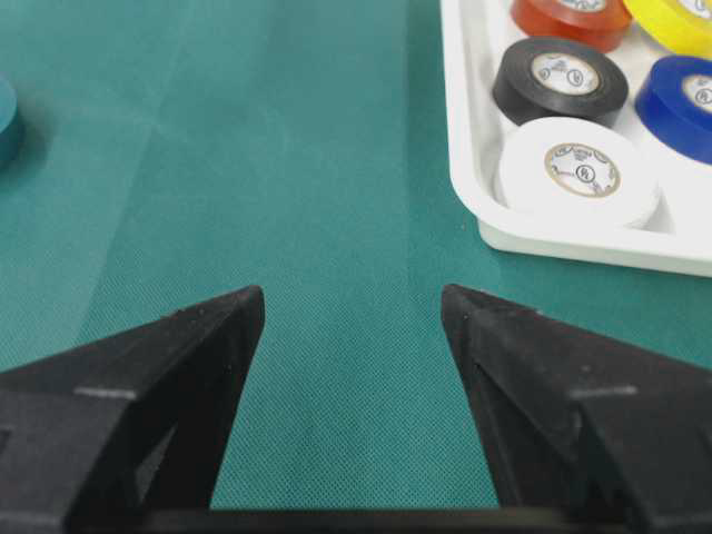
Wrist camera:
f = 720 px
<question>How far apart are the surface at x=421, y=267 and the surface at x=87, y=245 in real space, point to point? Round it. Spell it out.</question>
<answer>Fourteen centimetres.</answer>
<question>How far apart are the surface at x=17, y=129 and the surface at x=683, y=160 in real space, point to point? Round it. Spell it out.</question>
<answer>Thirty-four centimetres.</answer>
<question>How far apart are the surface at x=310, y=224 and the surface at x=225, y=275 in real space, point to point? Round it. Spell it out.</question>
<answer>Five centimetres.</answer>
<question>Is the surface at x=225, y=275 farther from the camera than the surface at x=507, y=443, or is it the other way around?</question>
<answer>The surface at x=225, y=275.</answer>
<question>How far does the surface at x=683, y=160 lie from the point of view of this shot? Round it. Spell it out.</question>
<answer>Thirty-nine centimetres.</answer>
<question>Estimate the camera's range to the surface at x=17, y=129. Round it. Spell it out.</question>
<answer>Thirty-three centimetres.</answer>
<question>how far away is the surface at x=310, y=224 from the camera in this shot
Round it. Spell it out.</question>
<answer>Thirty-three centimetres.</answer>
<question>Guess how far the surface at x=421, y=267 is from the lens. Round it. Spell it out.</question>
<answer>Thirty-two centimetres.</answer>
